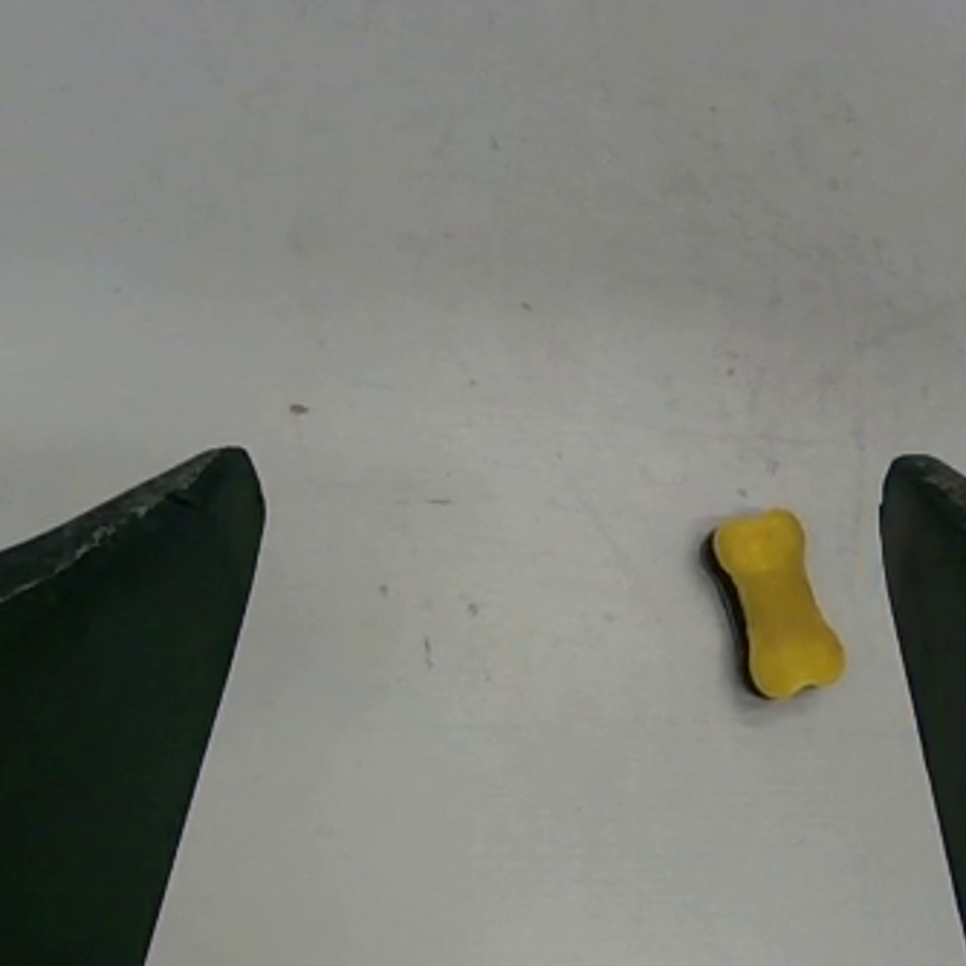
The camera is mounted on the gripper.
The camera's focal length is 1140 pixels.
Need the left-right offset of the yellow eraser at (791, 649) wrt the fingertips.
3.0 inches to the right
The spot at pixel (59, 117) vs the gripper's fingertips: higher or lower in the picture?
higher
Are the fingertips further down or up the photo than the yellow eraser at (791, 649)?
up
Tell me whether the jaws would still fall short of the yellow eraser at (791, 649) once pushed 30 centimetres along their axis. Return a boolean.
false
